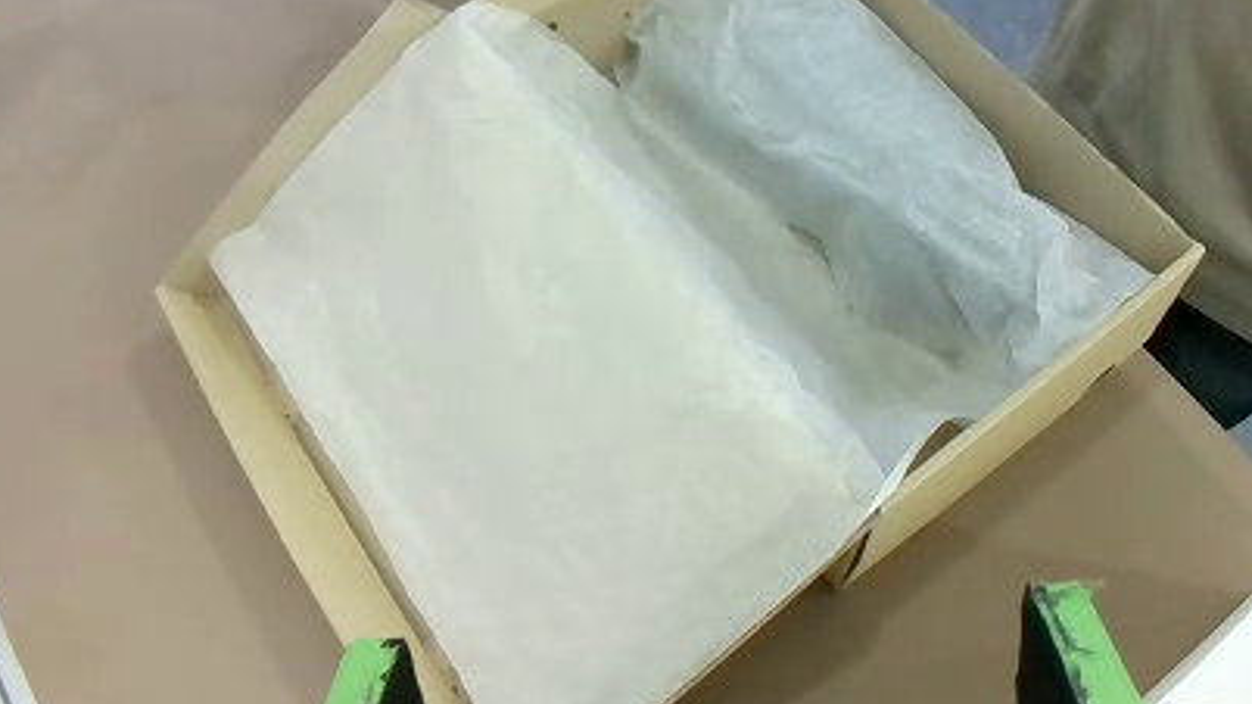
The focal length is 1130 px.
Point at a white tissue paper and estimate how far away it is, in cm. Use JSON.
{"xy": [608, 412], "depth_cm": 47.0}
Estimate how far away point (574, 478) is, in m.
0.47
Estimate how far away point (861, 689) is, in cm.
50.0
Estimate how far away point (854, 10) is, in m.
0.60
